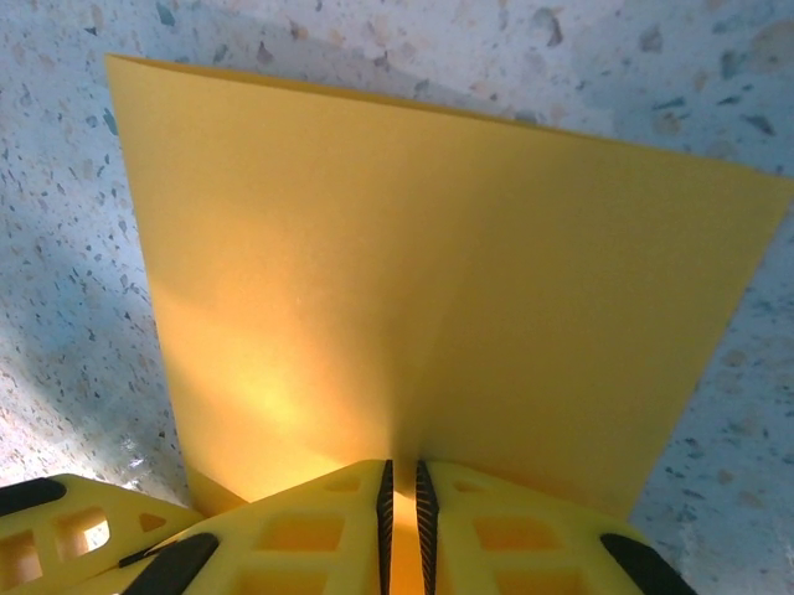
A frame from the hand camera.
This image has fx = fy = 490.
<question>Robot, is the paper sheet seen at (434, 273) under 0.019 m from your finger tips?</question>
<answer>No.</answer>
